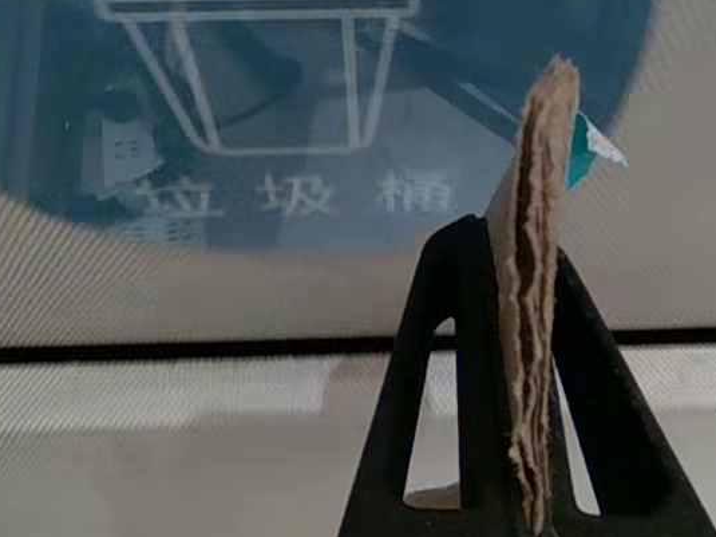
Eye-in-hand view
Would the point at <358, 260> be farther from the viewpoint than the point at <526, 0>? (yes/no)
yes
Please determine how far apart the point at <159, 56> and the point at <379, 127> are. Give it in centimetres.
3.7 centimetres
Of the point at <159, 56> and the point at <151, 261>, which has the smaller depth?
the point at <159, 56>
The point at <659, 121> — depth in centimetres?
14.6 centimetres
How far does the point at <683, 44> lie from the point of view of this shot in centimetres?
13.0 centimetres
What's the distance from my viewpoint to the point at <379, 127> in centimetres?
14.5 centimetres
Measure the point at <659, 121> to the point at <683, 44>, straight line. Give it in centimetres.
1.9 centimetres
